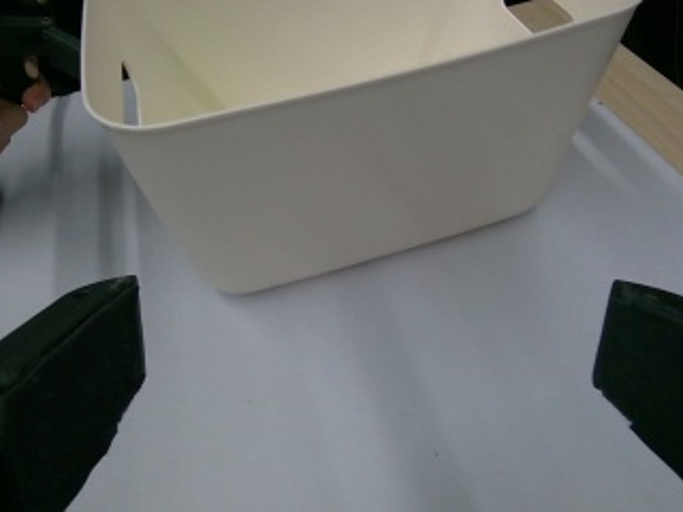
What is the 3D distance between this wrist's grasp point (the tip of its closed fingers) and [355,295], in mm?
182

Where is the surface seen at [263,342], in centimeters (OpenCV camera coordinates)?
(-4.7, 5.2, 27.9)

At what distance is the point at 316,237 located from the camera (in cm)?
26.0

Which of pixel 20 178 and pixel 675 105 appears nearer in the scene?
pixel 20 178

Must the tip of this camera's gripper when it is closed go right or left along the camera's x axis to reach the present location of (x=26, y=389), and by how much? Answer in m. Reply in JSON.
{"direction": "left", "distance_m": 0.043}

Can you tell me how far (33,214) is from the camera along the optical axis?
1.140 ft

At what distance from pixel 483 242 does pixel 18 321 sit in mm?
313

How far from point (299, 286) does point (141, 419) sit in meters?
0.120

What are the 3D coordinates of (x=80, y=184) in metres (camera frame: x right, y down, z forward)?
(-0.211, -0.058, 0.364)

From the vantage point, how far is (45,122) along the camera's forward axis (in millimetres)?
409

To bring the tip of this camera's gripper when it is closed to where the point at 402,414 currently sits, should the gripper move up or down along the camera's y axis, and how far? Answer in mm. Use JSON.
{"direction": "down", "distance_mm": 77}

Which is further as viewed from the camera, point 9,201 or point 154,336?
point 9,201

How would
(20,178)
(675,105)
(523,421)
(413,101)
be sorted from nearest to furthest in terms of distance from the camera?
(413,101), (523,421), (20,178), (675,105)

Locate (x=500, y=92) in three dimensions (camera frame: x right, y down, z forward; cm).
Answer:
(7.2, -7.4, 21.4)

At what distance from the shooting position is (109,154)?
0.381 m

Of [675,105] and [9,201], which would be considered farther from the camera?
[675,105]

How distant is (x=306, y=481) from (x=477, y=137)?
0.635 ft

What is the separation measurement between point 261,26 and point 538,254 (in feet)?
0.828

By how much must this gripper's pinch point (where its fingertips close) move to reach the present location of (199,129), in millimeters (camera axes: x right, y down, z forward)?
(-59, -58, 65)

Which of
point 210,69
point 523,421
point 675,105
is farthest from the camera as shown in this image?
point 675,105

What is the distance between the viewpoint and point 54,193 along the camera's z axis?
0.359 m

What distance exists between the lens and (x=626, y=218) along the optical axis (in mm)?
320

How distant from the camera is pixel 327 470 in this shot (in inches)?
9.30

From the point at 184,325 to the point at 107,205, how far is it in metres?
0.131

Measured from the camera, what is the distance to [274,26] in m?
0.339

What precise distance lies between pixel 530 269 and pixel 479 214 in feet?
0.160

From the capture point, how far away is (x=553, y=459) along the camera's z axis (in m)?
0.235
